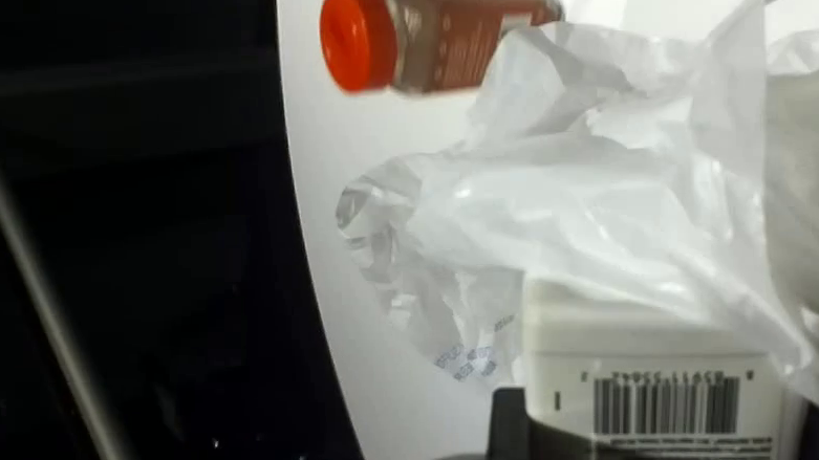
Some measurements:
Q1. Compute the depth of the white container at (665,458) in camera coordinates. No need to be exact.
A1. 0.15 m, roughly.

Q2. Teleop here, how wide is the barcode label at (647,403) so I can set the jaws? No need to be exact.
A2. Close to 0.01 m.

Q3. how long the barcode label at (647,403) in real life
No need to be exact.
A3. around 0.03 m

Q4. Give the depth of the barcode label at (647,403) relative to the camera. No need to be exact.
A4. Looks like 0.14 m.

